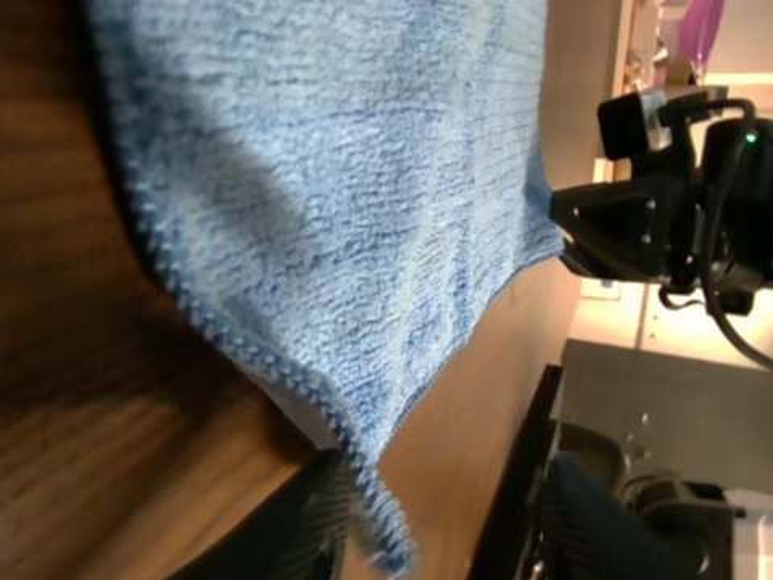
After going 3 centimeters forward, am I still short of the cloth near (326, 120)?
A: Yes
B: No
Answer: A
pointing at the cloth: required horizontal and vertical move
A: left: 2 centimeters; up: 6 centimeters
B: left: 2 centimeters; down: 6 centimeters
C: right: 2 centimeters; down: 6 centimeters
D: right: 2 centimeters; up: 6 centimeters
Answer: A
